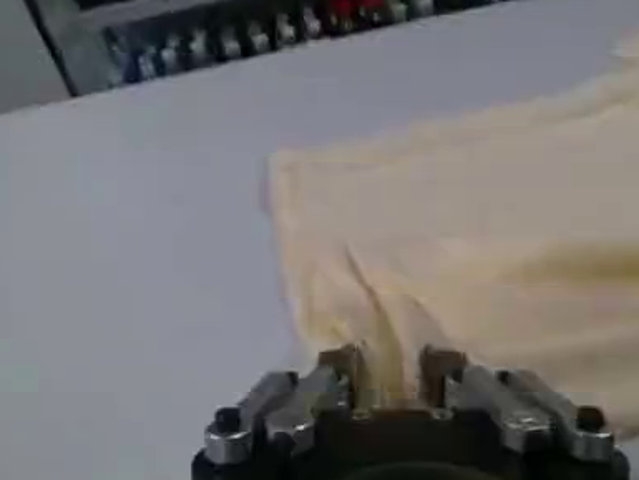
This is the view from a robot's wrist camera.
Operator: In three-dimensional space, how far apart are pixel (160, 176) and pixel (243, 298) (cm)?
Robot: approx 18.0 centimetres
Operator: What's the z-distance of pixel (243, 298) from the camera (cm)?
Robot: Roughly 33.5 centimetres.
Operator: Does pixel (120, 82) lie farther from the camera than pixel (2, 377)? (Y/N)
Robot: Y
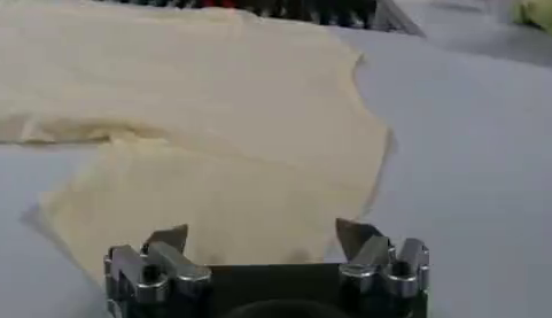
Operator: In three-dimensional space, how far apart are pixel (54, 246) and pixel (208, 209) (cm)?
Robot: approx 10.0 centimetres
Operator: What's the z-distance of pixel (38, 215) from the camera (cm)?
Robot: Roughly 24.6 centimetres.
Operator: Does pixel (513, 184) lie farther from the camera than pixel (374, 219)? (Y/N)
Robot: Y
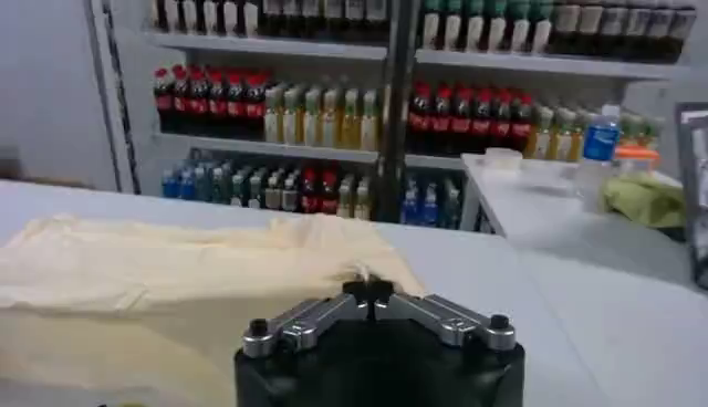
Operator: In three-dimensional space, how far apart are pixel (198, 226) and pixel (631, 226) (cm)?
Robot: approx 78.7 centimetres
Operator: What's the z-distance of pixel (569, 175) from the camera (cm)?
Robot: Roughly 100.0 centimetres.
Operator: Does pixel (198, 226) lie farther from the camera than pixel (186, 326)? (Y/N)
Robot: Y
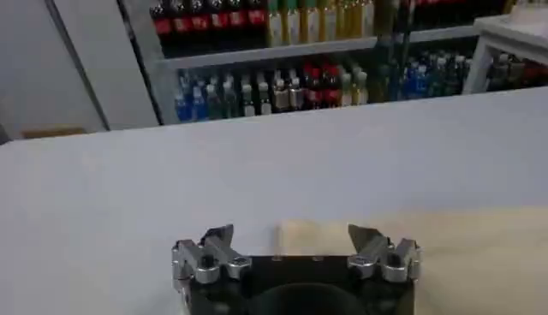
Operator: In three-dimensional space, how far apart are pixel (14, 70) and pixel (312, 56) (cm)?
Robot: approx 174.2 centimetres
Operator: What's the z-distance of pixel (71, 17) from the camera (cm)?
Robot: Roughly 153.2 centimetres.
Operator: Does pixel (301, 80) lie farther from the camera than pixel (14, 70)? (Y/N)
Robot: N
